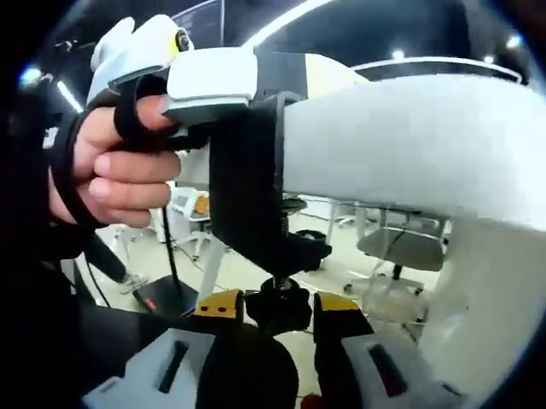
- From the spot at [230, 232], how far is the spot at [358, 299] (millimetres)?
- ~1197 mm
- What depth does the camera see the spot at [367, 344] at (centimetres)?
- ~4.7 cm
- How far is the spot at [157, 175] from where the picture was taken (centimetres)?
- ~8.4 cm
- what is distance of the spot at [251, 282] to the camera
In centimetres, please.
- ~122.5 cm
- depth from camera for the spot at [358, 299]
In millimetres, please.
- ~965 mm
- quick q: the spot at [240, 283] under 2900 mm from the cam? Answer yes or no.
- yes
